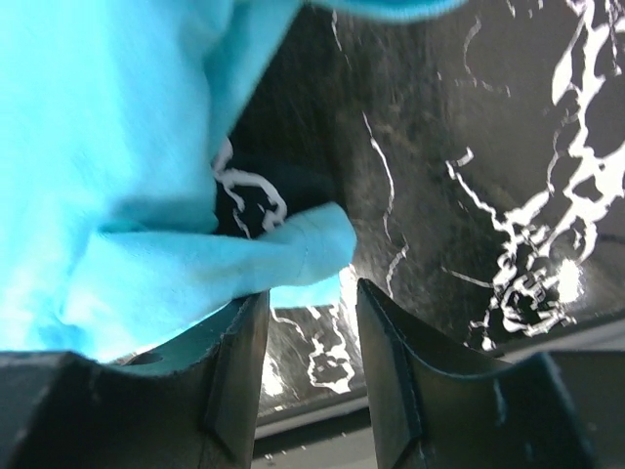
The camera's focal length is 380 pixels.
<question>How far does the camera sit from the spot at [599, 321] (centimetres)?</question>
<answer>It's roughly 21.9 cm from the lens.</answer>
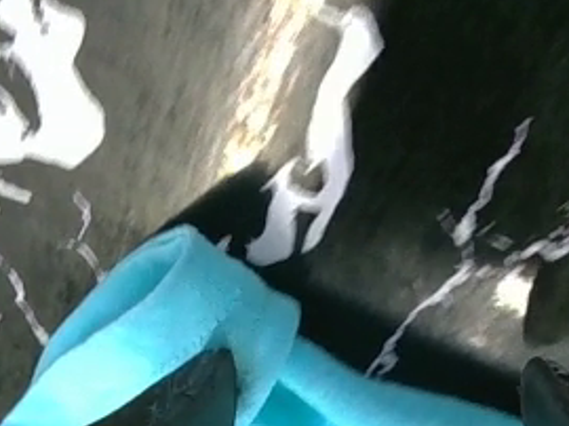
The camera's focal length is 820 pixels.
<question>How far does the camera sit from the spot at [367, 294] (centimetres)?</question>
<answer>It's roughly 15.9 cm from the lens.</answer>
